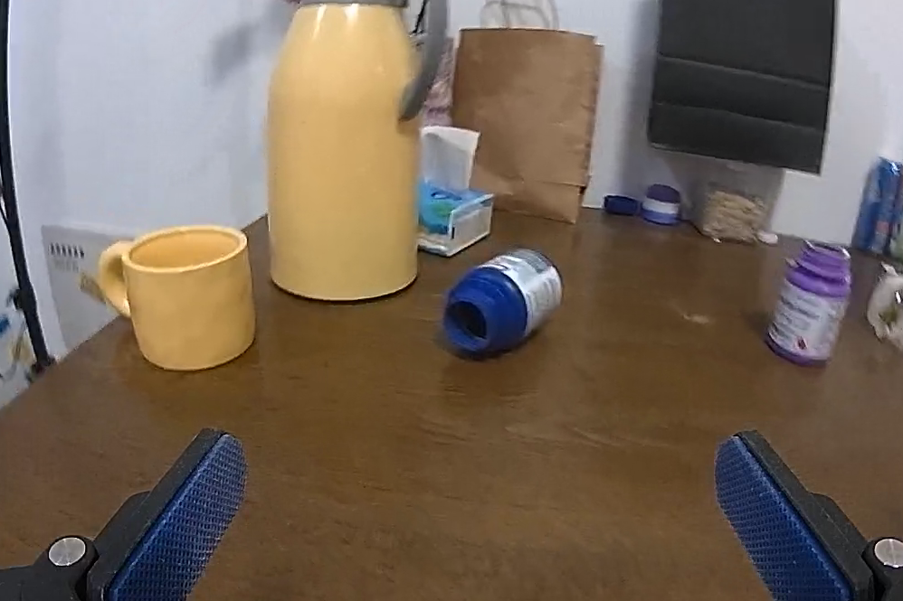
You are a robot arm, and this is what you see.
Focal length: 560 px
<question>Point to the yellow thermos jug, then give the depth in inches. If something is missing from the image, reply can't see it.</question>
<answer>[346, 122], 16.1 in</answer>
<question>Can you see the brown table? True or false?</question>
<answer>True</answer>
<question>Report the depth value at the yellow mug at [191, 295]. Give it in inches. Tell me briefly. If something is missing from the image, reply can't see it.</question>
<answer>Roughly 12.8 in from the viewpoint.</answer>
